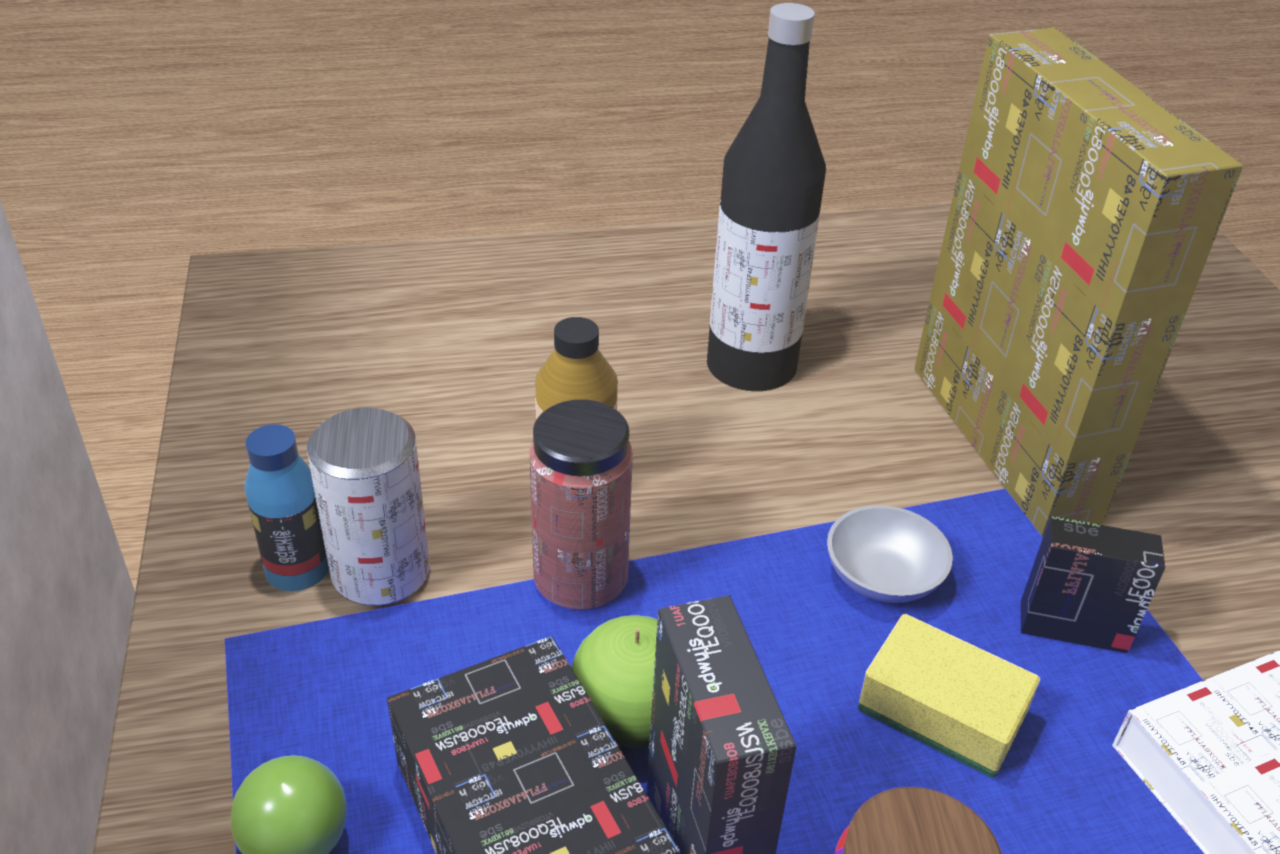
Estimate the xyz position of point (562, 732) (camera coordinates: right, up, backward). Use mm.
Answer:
(-42, -166, -671)

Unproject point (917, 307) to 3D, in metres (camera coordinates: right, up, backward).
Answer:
(0.248, 0.107, -1.107)

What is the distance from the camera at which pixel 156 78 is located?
3.047 metres

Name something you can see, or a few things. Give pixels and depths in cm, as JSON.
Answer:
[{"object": "box", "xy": [1091, 584], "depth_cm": 77.7}]

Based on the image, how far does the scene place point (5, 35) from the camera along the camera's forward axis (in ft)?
10.524

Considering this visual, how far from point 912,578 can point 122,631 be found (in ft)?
2.952

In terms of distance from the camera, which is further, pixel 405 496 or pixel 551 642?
pixel 405 496

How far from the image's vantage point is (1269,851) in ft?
2.175

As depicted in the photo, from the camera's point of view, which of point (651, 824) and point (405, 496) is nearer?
point (651, 824)

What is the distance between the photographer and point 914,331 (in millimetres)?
1078

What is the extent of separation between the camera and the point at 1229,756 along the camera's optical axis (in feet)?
2.324

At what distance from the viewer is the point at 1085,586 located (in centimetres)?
78.0

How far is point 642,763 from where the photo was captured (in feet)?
2.406

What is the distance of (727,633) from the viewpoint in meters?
0.601

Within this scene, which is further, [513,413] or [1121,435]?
[513,413]

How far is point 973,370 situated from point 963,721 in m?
0.315

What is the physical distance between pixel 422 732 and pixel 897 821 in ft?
0.862

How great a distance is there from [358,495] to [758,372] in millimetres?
372
